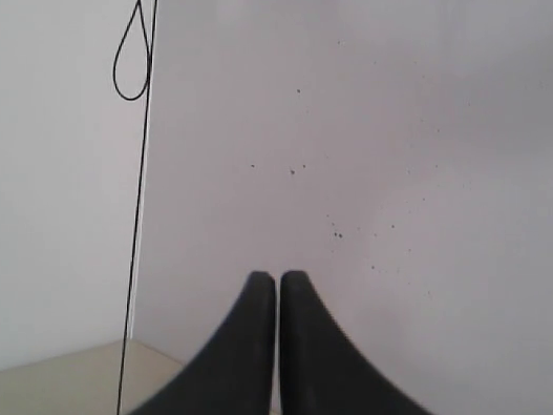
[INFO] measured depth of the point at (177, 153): 1.051 m
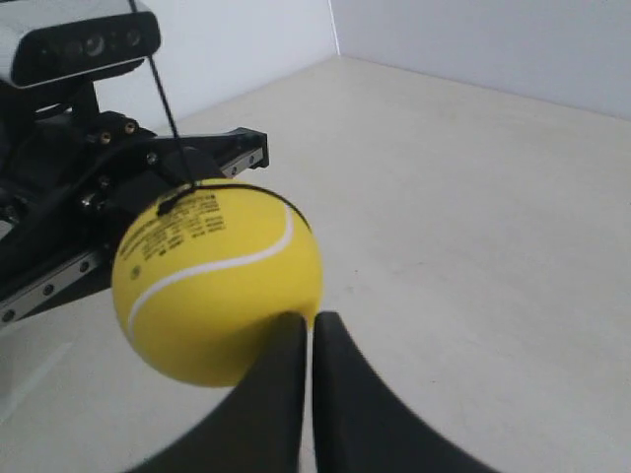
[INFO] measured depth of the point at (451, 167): 0.557 m
